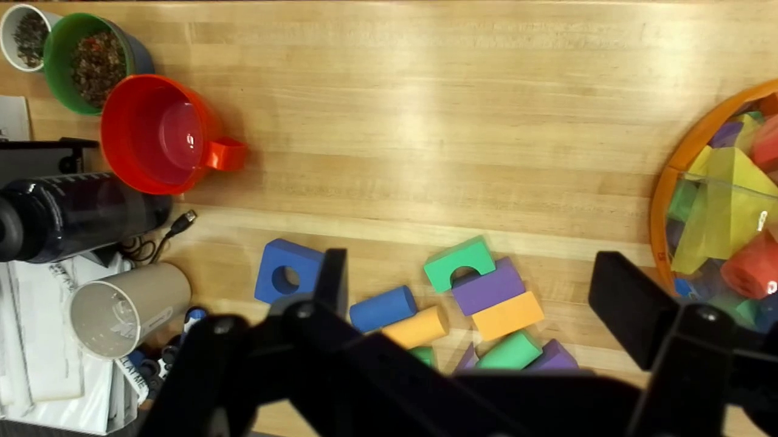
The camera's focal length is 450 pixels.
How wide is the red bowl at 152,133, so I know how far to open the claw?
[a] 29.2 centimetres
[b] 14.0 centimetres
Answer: [b] 14.0 centimetres
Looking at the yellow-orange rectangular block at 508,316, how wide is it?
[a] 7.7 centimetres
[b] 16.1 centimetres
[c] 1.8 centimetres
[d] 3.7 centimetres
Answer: [d] 3.7 centimetres
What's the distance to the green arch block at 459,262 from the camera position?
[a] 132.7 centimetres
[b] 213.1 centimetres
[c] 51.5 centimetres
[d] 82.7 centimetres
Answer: [c] 51.5 centimetres
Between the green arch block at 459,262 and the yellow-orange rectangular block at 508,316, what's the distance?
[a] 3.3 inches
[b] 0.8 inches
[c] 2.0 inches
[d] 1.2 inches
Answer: [a] 3.3 inches
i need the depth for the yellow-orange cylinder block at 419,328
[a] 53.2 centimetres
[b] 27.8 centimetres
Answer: [a] 53.2 centimetres
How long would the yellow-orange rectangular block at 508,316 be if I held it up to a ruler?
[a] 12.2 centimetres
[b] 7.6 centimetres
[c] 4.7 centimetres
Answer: [b] 7.6 centimetres
